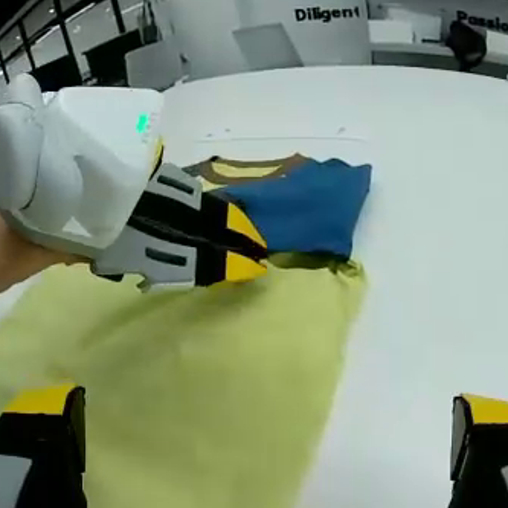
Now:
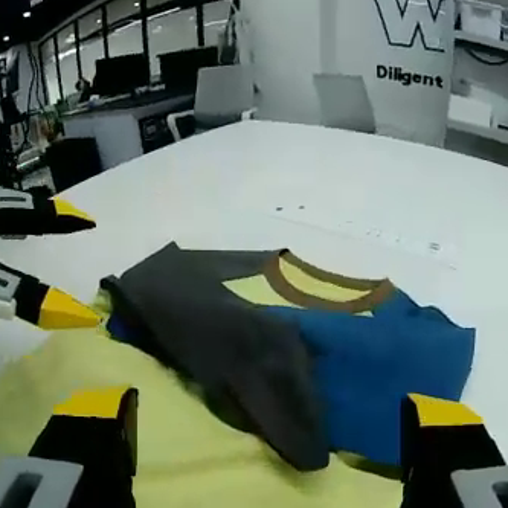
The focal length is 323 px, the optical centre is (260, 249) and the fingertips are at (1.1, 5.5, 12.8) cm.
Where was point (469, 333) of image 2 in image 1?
[364, 168]
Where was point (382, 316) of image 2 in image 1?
[293, 175]
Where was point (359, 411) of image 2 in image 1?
[281, 229]
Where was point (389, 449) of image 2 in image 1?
[307, 244]
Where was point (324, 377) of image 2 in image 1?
[253, 217]
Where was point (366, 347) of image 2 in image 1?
[282, 194]
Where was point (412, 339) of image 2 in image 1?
[318, 182]
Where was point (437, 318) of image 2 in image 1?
[336, 165]
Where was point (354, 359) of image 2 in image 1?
[273, 202]
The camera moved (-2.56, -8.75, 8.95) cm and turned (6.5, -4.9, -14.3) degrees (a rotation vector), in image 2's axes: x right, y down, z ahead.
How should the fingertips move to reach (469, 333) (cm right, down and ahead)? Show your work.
In image 1: (364, 168)
Lens distortion: too large to triangulate
Depth by eye ≈ 22.6 cm
Right of the camera ≈ 17.7 cm
Down from the camera ≈ 7.1 cm
From the fingertips = (right, down, depth) − fingertips = (17.7, 7.1, 22.6) − (1.1, 5.5, 12.8) = (16.6, 1.6, 9.8) cm
Between the fingers? no
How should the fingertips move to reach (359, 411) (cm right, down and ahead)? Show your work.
In image 1: (281, 229)
Lens distortion: too large to triangulate
Depth by eye ≈ 19.1 cm
Right of the camera ≈ 6.7 cm
Down from the camera ≈ 10.9 cm
From the fingertips = (right, down, depth) − fingertips = (6.7, 10.9, 19.1) − (1.1, 5.5, 12.8) = (5.6, 5.4, 6.3) cm
Between the fingers? no
